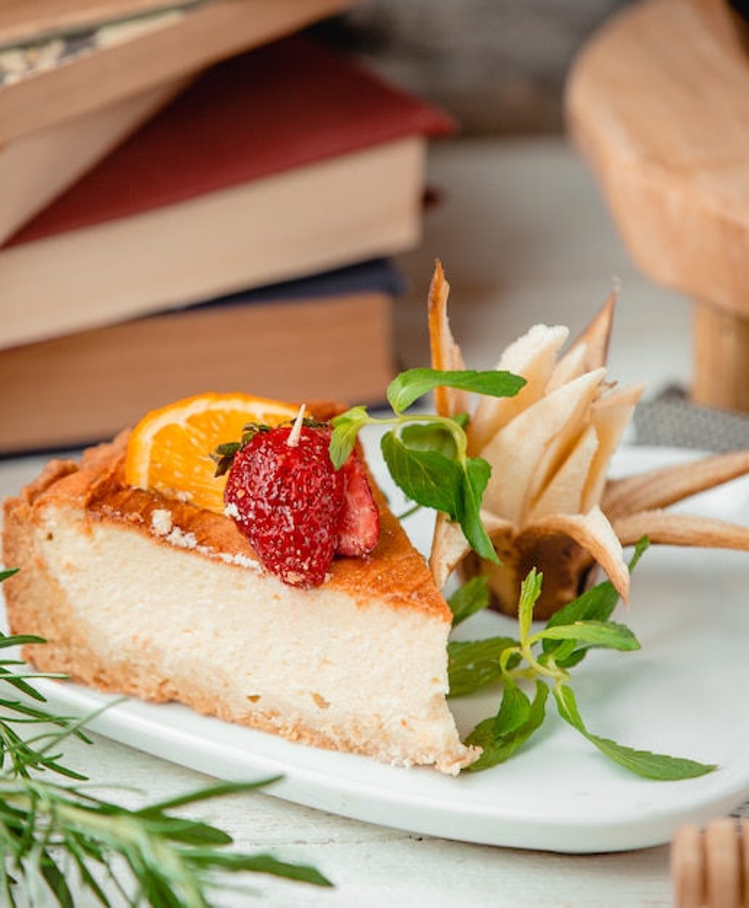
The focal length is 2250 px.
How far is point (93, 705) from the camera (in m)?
0.53
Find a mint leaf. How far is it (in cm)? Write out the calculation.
Location: (627, 753)
Edge pixels: (556, 704), (694, 778)
Span in the image = √((694 - 556)² + (778 - 704)²) = 157 px
Physical span ≈ 3.5 cm
Depth = focal length · physical span / span in the image = 2250 · 3.5 / 157 = 50.2 cm
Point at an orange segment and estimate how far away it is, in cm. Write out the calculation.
Location: (193, 444)
Edge pixels: (128, 482), (292, 403)
Span in the image = √((292 - 128)² + (482 - 403)²) = 182 px
Physical span ≈ 4.4 cm
Depth = focal length · physical span / span in the image = 2250 · 4.4 / 182 = 54.4 cm
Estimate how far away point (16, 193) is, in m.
0.67
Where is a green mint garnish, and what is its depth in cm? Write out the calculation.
Location: (546, 673)
Edge pixels: (450, 607), (700, 775)
Span in the image = √((700 - 450)² + (775 - 607)²) = 301 px
Physical span ≈ 7.0 cm
Depth = focal length · physical span / span in the image = 2250 · 7.0 / 301 = 52.3 cm
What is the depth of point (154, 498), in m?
0.55
